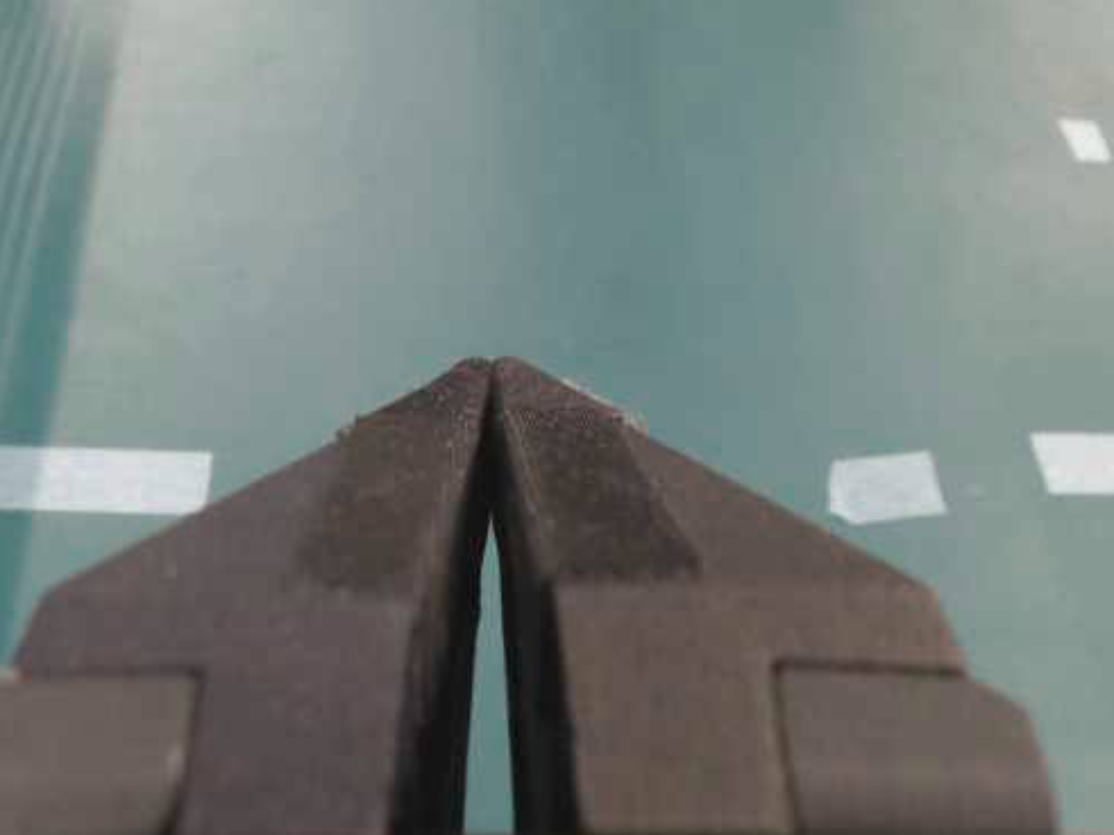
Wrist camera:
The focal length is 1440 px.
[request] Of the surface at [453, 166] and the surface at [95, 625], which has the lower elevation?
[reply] the surface at [453, 166]
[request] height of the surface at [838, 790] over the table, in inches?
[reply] about 8.1 inches
